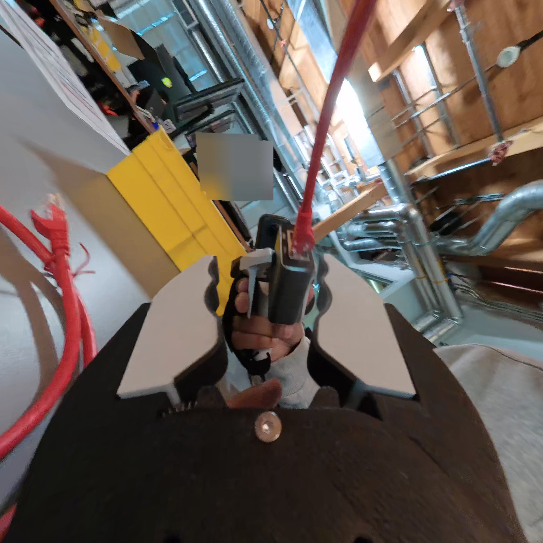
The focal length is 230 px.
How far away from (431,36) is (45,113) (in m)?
3.350

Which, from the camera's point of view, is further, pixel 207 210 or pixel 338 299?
pixel 207 210

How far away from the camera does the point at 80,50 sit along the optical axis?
1754mm

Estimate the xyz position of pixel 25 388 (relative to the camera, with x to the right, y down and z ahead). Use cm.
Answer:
(-9.8, 4.6, 9.1)

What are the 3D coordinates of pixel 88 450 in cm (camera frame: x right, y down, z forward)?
(-4.0, 3.9, 5.0)

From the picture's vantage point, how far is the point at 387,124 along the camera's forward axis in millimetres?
2414

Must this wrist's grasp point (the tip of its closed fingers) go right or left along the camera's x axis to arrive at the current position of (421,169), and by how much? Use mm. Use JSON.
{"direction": "right", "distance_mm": 1758}

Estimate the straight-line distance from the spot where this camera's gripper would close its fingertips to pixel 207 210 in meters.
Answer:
0.229

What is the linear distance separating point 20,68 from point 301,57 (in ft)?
15.683

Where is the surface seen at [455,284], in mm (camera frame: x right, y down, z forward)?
(2427, 173, 3001)

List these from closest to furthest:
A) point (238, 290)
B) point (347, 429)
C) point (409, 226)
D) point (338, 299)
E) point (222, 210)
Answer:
point (347, 429)
point (338, 299)
point (238, 290)
point (222, 210)
point (409, 226)

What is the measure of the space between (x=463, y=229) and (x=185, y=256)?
3.754 metres

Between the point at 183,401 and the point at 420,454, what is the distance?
59 millimetres

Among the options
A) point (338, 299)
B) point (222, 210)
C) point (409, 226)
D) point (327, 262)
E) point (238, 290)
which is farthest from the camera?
point (409, 226)

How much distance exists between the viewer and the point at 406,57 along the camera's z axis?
7.887 ft

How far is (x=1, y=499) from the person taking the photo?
6.9 centimetres

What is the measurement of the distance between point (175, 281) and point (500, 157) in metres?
2.609

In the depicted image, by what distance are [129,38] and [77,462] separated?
2.879 meters

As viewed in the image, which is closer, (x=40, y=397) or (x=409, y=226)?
(x=40, y=397)

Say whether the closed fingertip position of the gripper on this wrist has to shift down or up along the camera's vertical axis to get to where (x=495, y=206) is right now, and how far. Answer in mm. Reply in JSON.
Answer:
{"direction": "up", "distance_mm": 728}

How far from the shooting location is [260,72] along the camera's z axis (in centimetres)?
413.1

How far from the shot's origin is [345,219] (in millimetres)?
3069

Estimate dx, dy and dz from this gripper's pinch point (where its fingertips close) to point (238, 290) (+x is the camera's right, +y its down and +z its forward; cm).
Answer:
(-3.4, 3.0, 10.2)

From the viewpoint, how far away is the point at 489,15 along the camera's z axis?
1790 millimetres

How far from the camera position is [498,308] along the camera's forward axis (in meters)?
2.694

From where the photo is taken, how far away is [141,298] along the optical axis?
0.209 metres

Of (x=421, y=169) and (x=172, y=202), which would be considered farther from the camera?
(x=421, y=169)
